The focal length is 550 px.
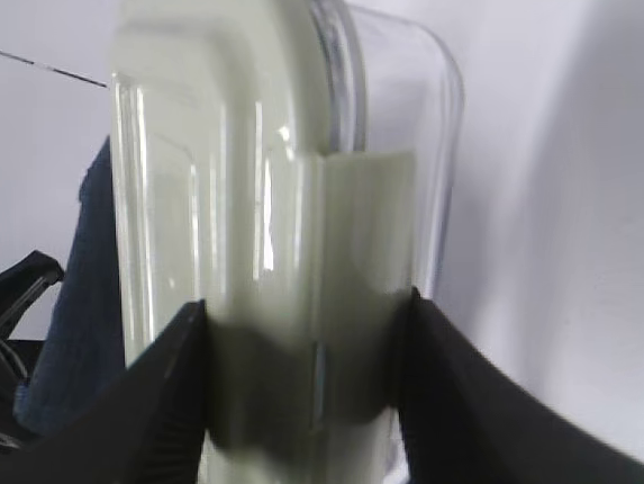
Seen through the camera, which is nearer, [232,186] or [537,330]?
[232,186]

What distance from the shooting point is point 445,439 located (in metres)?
0.085

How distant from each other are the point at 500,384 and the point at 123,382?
57mm

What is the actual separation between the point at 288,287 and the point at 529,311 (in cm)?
22.8

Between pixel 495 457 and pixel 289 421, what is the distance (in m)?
0.043

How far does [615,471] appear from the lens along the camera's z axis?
6.4 cm

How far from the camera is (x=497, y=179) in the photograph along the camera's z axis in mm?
315

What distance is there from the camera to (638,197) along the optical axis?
253 mm

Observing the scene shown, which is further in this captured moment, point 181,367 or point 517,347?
point 517,347

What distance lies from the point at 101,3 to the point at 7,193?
0.302m

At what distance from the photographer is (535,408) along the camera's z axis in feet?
0.260

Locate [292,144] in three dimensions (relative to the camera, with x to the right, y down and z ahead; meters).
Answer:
(-0.005, -0.015, 0.086)

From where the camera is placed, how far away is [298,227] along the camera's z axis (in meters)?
0.088

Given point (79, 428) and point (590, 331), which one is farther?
point (590, 331)

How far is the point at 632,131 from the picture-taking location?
26.0cm

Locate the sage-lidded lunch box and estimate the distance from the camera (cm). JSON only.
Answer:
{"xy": [252, 196], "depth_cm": 9.3}

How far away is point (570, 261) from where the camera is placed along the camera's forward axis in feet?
0.900

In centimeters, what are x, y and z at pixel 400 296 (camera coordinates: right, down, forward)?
(1.5, 1.0, 10.3)
